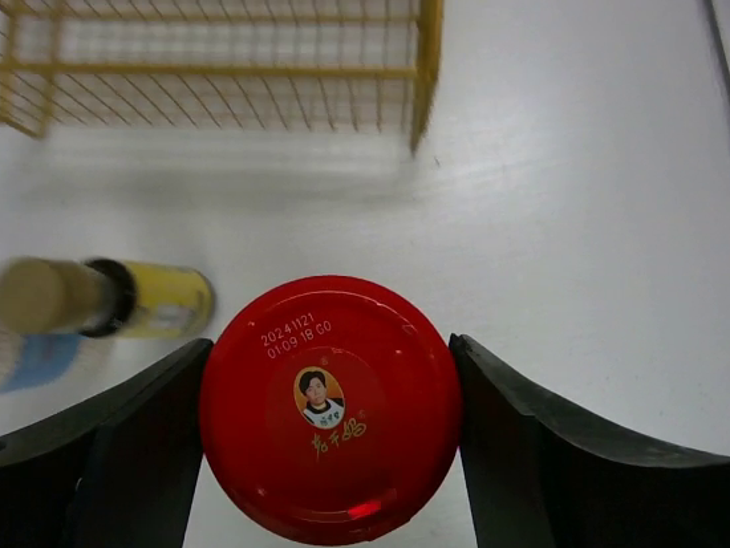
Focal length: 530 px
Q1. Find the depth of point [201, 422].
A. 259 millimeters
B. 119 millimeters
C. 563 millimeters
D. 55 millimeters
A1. B

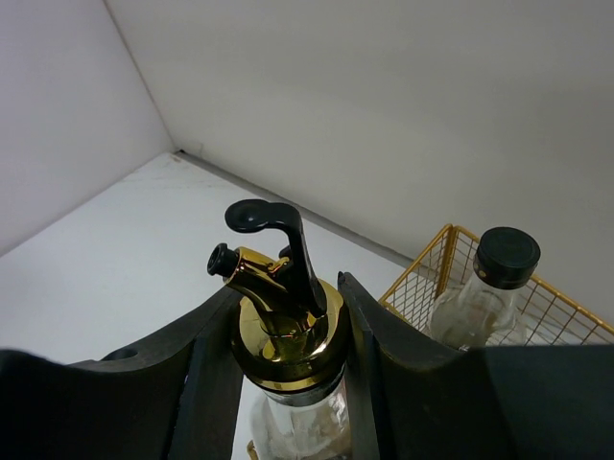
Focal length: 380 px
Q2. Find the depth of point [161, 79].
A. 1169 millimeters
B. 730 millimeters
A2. B

